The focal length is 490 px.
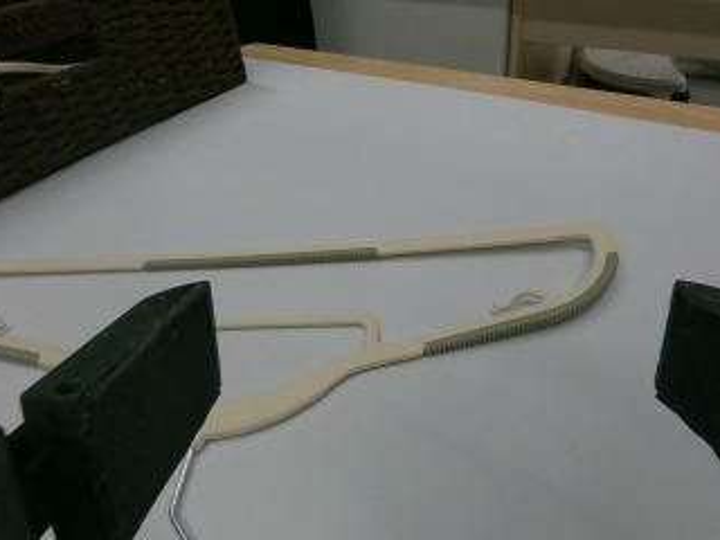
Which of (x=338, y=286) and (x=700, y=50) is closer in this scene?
(x=338, y=286)

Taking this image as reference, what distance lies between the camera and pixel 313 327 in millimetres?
258

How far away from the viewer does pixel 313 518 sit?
18.4cm

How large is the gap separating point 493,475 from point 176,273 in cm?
21.9

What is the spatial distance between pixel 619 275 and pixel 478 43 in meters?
1.403

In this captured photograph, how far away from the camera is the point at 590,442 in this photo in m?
0.188

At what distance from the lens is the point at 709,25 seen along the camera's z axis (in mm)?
1118

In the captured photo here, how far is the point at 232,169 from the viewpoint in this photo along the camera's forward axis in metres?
0.401

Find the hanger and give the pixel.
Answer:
[367, 338]

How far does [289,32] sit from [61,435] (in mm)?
1596

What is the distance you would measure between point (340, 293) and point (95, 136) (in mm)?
305

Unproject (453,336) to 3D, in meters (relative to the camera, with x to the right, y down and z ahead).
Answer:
(0.045, 0.032, 0.233)

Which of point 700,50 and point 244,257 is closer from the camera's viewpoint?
point 244,257

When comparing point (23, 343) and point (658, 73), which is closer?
point (23, 343)

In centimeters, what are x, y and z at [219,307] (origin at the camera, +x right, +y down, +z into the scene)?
(-7.8, 2.1, 28.0)

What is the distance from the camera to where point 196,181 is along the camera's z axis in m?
0.393

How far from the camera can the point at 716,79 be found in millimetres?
1713

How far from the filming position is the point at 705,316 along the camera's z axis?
0.078 m
